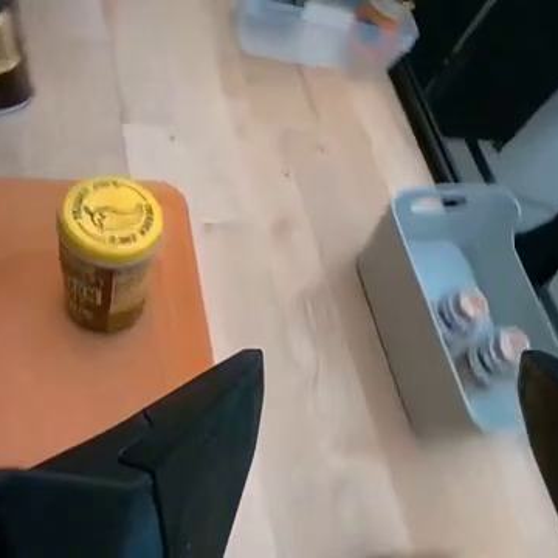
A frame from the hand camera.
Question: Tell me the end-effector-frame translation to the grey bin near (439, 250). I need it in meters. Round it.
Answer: 0.08m right, 0.09m down, 0.37m forward

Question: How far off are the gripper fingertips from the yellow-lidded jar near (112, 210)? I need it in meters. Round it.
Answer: approx. 0.20m

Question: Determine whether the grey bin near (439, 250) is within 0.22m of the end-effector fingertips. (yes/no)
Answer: no

